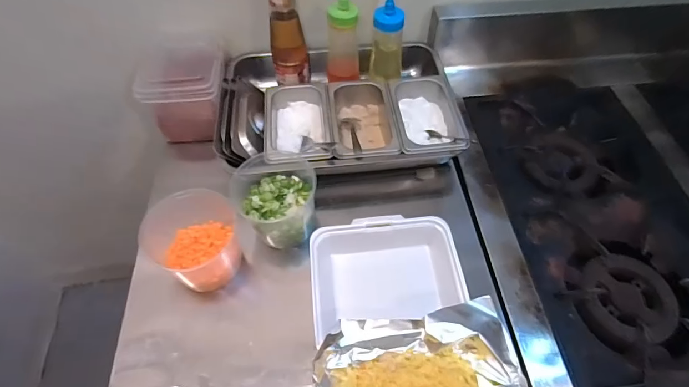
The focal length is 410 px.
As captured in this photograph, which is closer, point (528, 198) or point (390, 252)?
point (390, 252)

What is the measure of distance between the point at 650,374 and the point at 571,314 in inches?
4.10

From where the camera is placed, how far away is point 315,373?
45.5cm

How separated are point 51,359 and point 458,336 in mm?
1322

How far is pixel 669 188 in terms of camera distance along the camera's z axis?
0.656 metres

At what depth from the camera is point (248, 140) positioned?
2.099ft

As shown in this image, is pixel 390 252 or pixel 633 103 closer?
pixel 390 252

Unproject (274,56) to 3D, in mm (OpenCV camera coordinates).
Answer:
(-117, -234, 691)

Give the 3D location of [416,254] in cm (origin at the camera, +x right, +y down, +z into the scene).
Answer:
(10.2, 8.5, 56.8)

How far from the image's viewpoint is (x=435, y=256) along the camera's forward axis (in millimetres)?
561

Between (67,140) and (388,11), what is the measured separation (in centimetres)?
93.7

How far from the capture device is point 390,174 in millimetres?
675

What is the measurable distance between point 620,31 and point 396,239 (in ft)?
2.290

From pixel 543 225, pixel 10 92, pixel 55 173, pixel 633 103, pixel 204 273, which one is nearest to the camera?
pixel 204 273

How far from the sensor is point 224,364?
52.4cm

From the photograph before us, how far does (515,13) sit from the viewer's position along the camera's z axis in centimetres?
83.6

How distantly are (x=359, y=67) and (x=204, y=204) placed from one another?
1.236 feet

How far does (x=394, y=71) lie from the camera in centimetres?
72.5

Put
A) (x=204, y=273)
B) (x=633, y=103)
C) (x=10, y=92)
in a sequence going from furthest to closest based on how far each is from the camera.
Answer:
(x=10, y=92), (x=633, y=103), (x=204, y=273)

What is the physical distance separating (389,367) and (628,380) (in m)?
0.297

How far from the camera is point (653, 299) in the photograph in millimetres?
583

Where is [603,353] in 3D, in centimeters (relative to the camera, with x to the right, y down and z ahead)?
(33.1, 20.4, 51.1)

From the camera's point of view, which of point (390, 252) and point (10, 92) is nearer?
point (390, 252)
